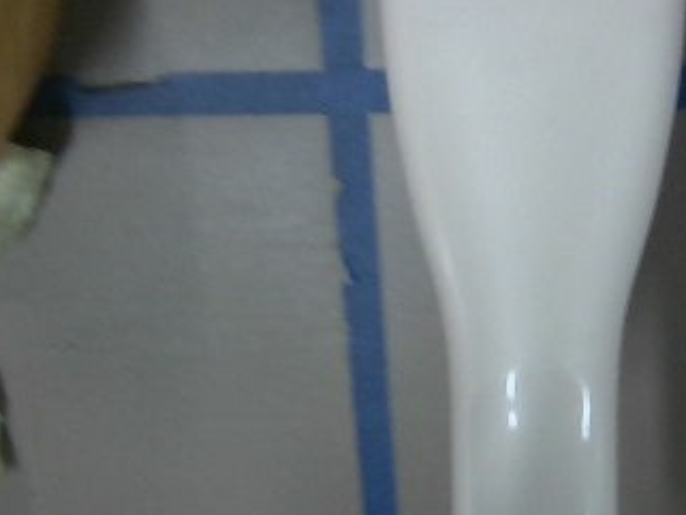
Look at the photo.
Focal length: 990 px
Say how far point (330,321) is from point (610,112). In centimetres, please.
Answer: Close to 13.9 cm.
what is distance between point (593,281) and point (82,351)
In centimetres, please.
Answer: ~17.6 cm
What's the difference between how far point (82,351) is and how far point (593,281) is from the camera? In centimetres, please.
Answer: Roughly 14.4 cm.
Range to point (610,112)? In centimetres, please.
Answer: 11.8 cm.
